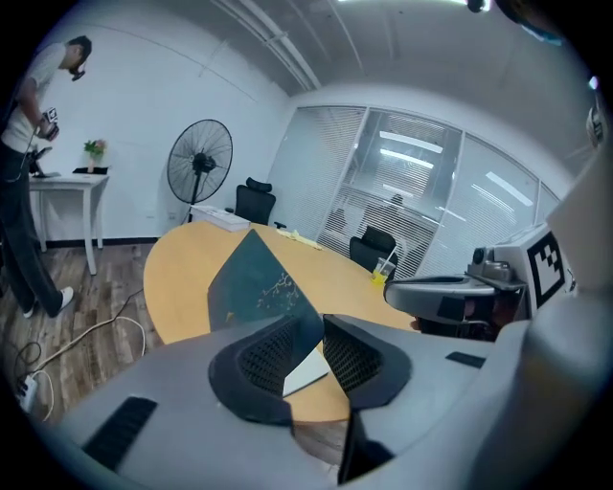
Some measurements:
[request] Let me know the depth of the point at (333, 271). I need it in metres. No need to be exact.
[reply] 0.62
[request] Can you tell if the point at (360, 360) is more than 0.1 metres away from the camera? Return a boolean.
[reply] False
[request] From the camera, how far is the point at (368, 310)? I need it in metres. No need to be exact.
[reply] 0.40
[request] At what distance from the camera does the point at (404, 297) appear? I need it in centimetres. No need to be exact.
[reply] 12
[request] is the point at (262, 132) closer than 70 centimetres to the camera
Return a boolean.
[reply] False
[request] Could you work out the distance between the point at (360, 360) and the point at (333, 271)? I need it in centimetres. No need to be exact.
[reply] 57
